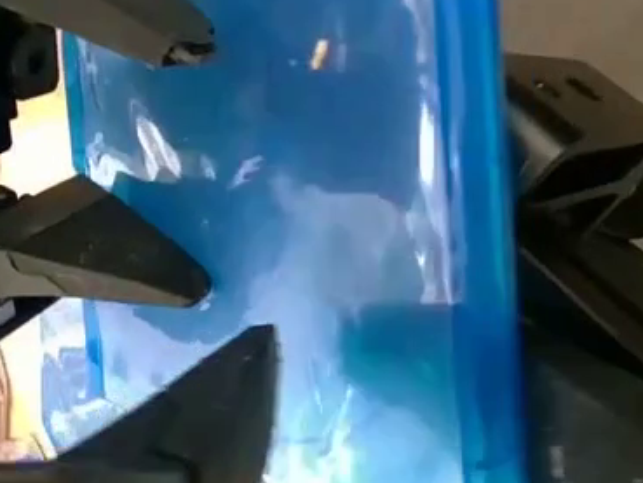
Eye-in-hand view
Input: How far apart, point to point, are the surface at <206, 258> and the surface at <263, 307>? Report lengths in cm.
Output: 2.3
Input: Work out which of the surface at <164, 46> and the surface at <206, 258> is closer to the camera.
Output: surface at <164, 46>
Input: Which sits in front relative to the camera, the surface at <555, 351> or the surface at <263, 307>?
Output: surface at <555, 351>
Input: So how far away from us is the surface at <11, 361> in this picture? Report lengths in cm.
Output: 44.7
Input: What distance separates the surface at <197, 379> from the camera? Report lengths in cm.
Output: 8.0
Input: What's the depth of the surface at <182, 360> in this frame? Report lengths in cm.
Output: 15.1
